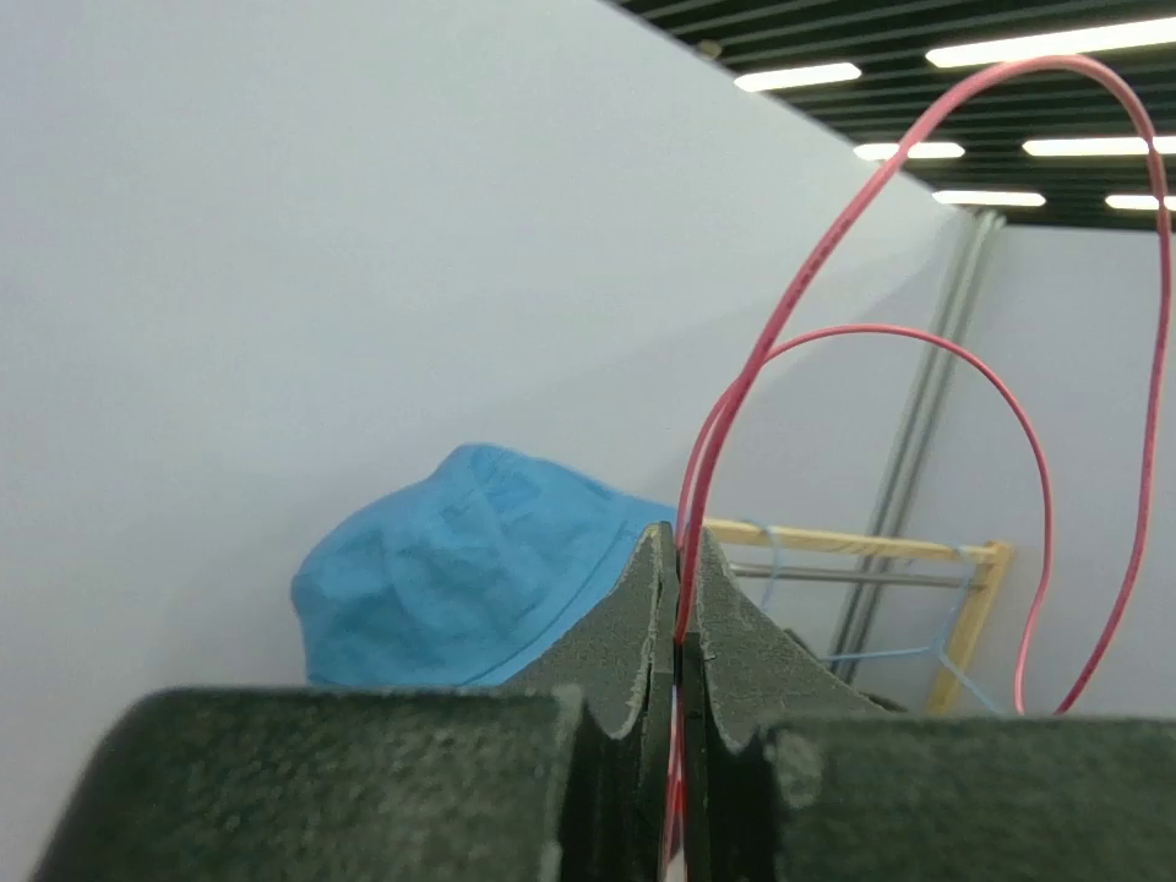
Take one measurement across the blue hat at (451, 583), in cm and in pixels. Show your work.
Real size ≈ 19.3 cm
Endpoints: (309, 673), (605, 486)
Apparent size = √((605 − 309)² + (673 − 486)²) = 350 px
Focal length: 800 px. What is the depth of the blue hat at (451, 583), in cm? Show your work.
Distance from the camera = focal length × real size / apparent size = 800 × 19.3 / 350 = 44.1 cm
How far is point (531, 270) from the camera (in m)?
0.612
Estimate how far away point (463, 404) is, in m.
0.610
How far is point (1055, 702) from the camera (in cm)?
77.2
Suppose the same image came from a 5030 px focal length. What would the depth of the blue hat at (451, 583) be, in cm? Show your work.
Distance from the camera = focal length × real size / apparent size = 5030 × 19.3 / 350 = 277.4 cm
